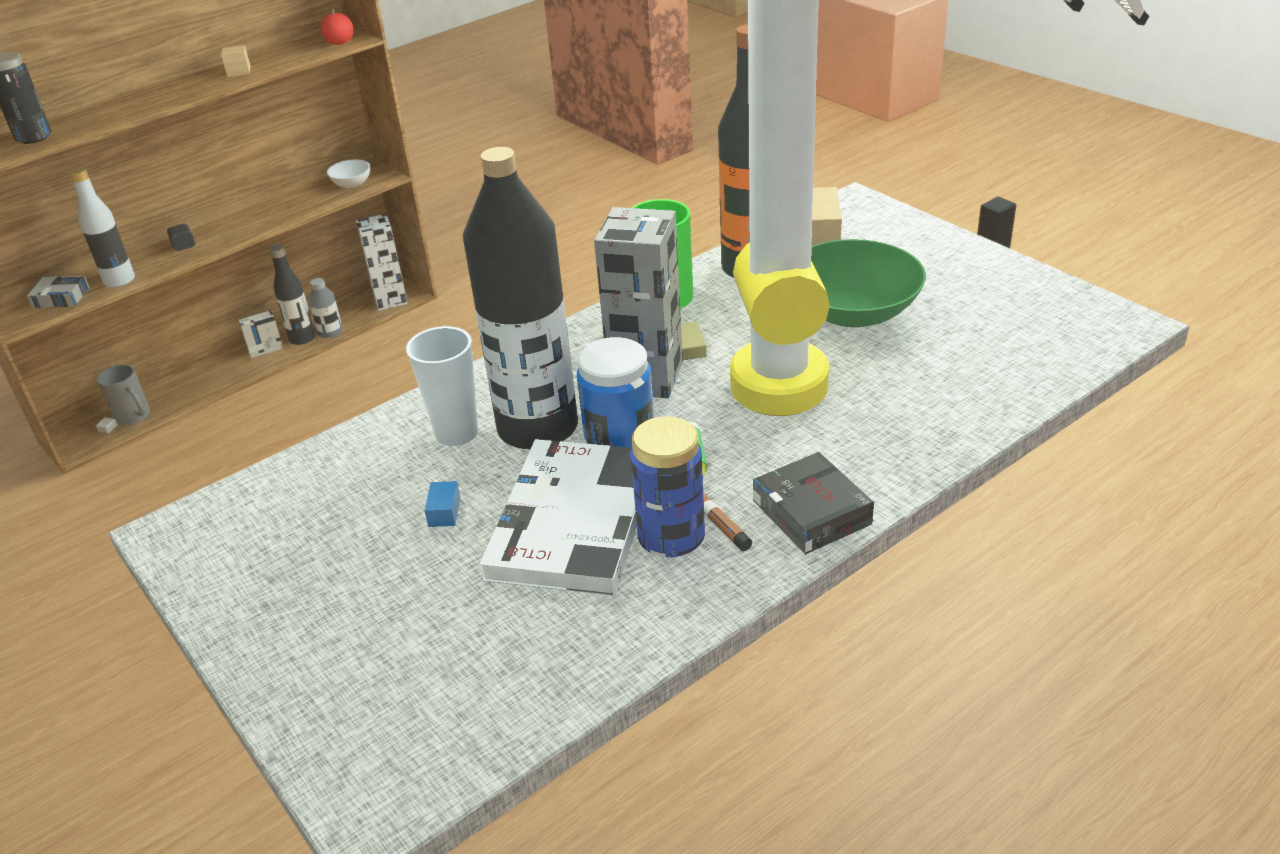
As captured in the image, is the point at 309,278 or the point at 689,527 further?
the point at 309,278

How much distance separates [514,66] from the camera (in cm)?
392.4

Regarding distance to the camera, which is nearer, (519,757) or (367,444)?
(519,757)

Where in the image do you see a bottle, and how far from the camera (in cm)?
(520, 307), 112.5 cm

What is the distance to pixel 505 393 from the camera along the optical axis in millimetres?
1194

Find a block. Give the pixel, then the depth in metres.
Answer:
(692, 341), 1.340 metres

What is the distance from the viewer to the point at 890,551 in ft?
6.663

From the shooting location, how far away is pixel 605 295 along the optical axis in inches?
48.08

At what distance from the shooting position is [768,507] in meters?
1.119

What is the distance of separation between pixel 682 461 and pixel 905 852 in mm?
841

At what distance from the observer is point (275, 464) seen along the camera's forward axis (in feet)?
4.065

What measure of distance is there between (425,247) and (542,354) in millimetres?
1621

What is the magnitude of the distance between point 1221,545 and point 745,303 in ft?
4.033

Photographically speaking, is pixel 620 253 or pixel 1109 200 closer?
pixel 620 253

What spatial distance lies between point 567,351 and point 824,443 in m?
0.278

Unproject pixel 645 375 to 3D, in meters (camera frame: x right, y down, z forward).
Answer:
(0.005, -0.051, 1.178)

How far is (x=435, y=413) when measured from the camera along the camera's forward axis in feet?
3.991

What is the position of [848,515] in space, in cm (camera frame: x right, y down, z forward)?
(19.1, 8.1, 108.3)

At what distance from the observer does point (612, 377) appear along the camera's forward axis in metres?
1.153
